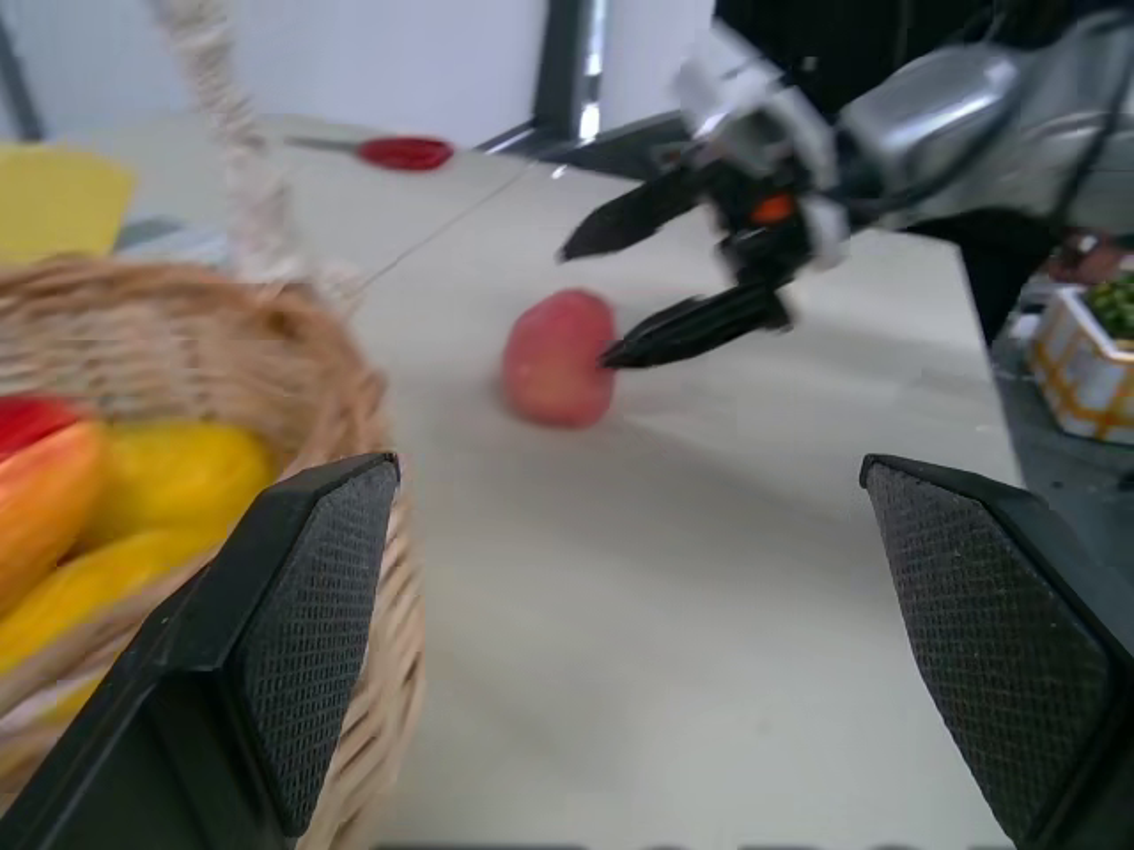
the peach distance from lens (m)	0.323
the peach aperture needed (m)	0.044
the peach estimated length (m)	0.064
